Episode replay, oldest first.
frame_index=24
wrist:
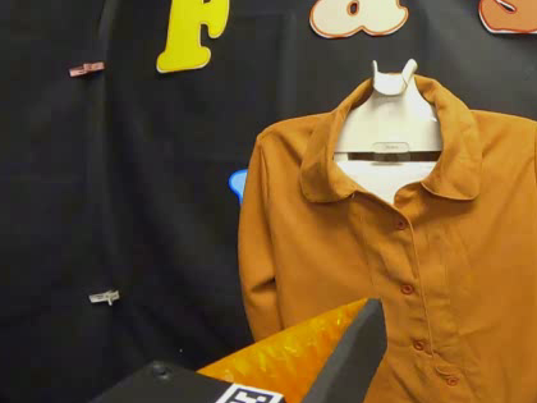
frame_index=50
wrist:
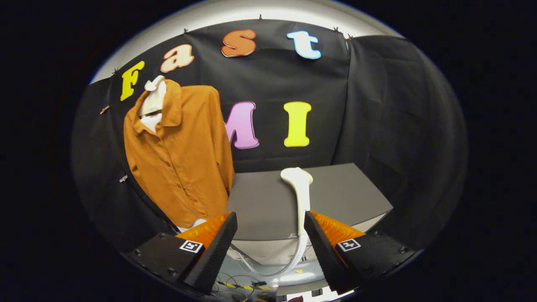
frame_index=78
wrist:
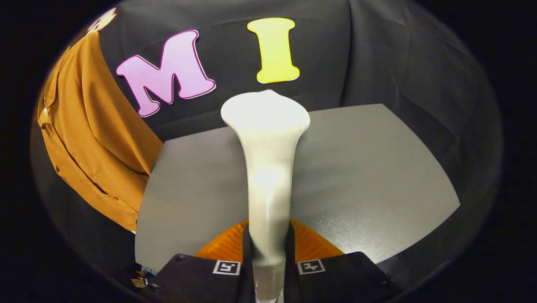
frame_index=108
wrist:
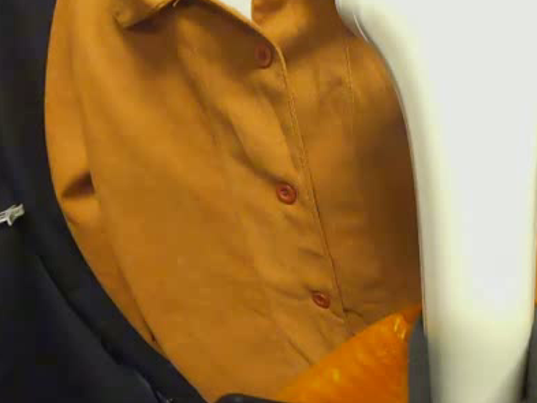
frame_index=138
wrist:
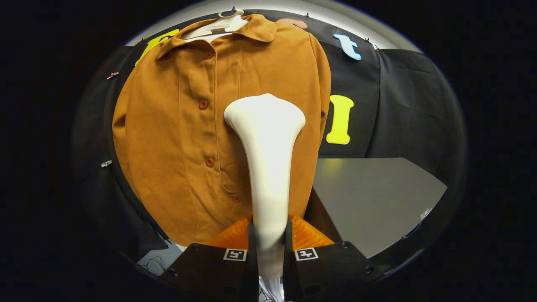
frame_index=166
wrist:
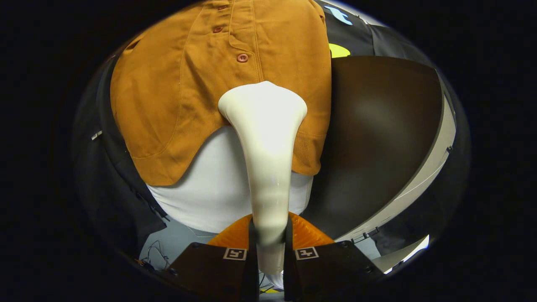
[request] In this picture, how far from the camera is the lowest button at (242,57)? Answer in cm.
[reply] 12.4 cm
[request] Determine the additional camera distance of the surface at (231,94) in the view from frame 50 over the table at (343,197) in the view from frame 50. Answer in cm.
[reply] 28.4 cm
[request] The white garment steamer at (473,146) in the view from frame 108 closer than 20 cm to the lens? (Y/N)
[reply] Y
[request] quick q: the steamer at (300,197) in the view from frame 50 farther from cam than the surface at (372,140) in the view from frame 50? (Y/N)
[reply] N
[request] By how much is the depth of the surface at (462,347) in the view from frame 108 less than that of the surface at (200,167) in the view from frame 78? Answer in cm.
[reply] 13.2 cm
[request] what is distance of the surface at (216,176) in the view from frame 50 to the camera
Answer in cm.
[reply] 38.3 cm
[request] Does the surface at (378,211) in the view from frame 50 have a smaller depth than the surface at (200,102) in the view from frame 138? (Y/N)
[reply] N
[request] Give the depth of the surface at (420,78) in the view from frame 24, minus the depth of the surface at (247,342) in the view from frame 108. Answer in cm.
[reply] 12.3 cm
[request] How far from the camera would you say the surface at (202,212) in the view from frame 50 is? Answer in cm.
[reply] 43.5 cm
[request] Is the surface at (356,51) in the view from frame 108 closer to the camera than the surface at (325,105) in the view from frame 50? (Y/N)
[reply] Y
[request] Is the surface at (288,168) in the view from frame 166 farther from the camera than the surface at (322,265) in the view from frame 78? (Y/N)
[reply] Y
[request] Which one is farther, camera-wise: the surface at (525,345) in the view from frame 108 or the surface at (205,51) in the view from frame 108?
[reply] the surface at (205,51) in the view from frame 108
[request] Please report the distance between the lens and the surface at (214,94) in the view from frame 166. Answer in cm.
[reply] 14.3 cm
